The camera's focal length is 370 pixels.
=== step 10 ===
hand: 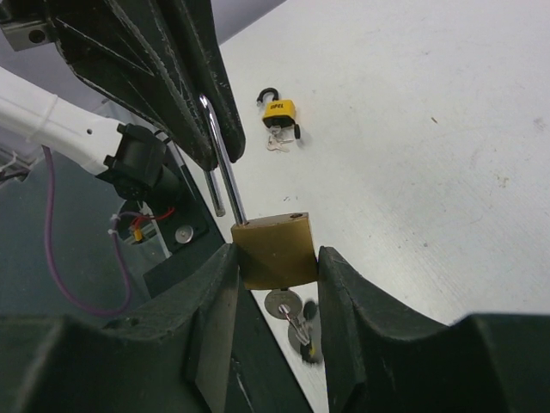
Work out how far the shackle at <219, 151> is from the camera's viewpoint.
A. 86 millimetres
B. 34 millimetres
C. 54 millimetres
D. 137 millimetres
D
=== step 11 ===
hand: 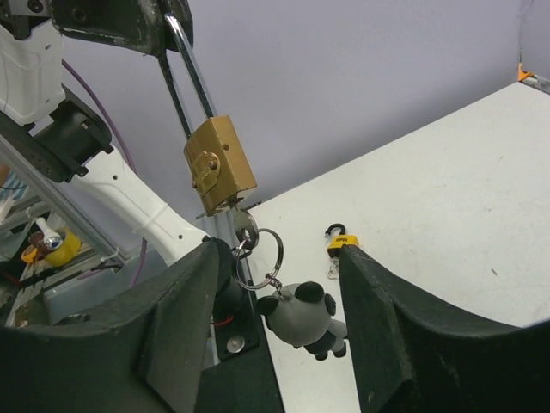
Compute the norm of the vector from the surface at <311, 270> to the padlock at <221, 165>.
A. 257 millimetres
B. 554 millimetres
B
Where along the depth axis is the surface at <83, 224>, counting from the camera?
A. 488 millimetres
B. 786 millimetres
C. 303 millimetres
B
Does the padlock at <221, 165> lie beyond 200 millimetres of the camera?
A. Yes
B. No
B
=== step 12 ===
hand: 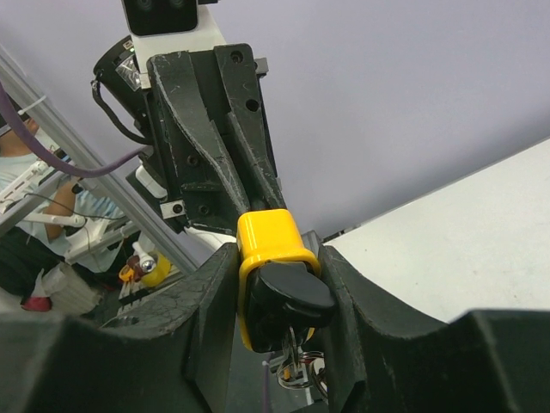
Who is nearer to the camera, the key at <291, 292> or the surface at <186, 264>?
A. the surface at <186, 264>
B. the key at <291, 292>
B
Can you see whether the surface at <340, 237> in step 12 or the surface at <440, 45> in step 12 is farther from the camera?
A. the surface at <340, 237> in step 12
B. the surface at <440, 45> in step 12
A
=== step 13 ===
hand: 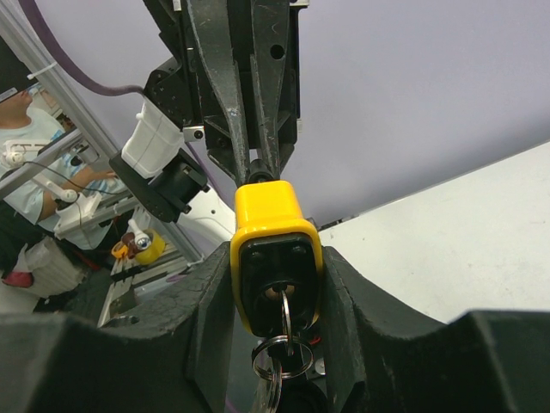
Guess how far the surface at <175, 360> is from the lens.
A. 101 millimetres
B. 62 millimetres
B
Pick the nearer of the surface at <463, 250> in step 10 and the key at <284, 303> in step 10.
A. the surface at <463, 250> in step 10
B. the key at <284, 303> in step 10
B
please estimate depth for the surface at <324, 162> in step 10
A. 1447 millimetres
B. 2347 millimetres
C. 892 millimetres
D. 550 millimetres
D
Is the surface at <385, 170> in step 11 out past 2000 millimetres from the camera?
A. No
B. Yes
A
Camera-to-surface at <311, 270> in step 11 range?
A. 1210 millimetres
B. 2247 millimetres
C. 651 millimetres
C
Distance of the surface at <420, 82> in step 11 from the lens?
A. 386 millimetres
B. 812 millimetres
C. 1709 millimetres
B
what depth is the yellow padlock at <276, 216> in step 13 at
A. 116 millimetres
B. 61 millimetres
A
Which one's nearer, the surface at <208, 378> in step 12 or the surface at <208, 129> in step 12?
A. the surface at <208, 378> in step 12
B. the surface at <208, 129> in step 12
A
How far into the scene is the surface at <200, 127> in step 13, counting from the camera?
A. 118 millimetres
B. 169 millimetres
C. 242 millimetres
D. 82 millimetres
C
